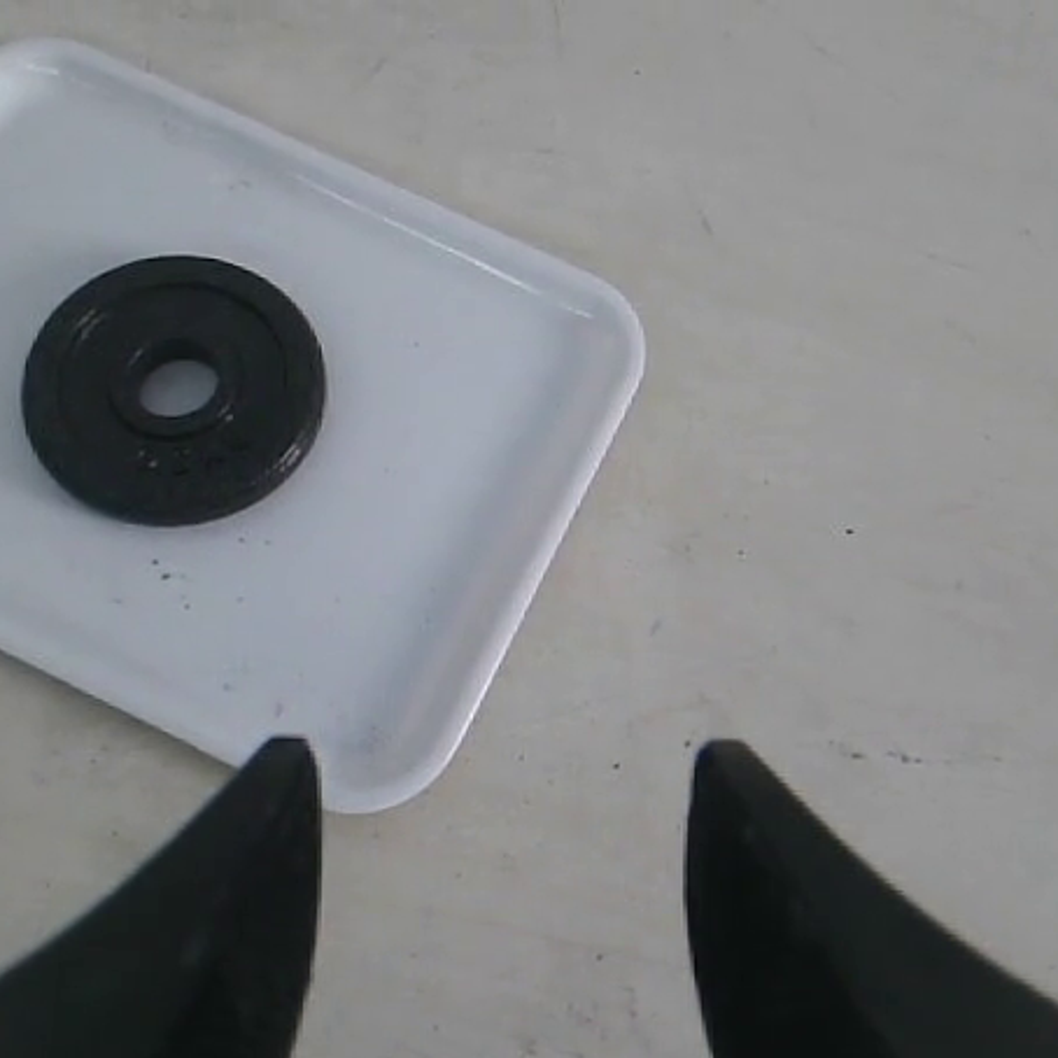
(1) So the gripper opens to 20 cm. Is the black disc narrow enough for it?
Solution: yes
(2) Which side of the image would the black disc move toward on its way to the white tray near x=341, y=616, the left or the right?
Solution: right
